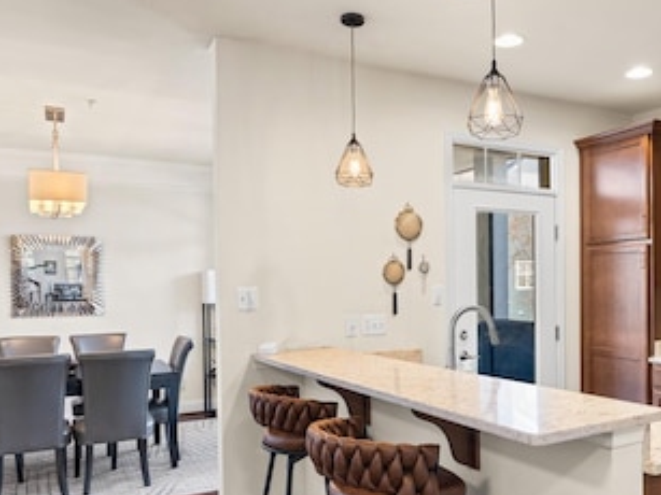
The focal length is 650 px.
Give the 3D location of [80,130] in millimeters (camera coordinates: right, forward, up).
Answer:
(-1965, 5746, 924)

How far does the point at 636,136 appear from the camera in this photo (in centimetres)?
407

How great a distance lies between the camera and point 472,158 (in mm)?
4183

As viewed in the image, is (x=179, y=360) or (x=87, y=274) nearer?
(x=179, y=360)

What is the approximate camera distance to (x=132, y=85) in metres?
4.44

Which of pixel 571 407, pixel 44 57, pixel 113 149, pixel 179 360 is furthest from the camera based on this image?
pixel 113 149

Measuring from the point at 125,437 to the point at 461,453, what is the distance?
318 centimetres

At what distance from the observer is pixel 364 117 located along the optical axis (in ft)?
12.6

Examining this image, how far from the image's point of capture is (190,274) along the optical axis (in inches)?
287

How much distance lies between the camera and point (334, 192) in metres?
3.77

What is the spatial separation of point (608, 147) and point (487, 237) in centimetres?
107

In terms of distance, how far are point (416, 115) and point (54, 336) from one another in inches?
168

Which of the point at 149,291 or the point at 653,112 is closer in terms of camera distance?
the point at 653,112

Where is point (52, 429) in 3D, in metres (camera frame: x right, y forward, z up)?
(-1.74, 4.41, -1.18)

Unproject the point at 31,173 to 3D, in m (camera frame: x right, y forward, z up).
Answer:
(-2.11, 5.15, 0.51)

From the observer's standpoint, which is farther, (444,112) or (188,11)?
(444,112)

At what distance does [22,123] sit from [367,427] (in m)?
4.04

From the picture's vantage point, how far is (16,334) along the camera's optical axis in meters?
6.59

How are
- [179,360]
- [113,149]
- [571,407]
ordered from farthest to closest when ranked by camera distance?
[113,149]
[179,360]
[571,407]

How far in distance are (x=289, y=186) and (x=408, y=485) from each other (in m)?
2.19

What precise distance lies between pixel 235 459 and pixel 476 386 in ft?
5.85

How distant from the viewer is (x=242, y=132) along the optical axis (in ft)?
11.8

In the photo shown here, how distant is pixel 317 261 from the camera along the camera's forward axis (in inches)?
146
